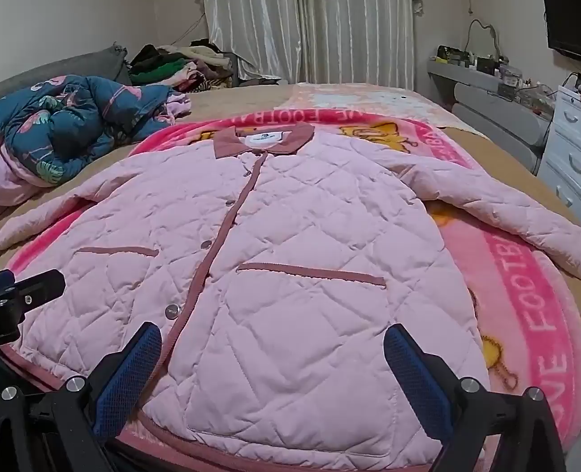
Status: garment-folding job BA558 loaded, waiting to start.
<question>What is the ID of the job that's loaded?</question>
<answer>BA558</answer>
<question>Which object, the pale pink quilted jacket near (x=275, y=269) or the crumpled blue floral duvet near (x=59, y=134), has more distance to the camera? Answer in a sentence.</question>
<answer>The more distant is the crumpled blue floral duvet.</answer>
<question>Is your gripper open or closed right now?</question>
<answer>My gripper is open, with its two fingers spread apart.</answer>
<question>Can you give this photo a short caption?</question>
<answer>Quilted jacket spread out on a bed</answer>
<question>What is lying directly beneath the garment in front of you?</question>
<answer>A bright pink patterned cloth with yellow patches is under the garment.</answer>
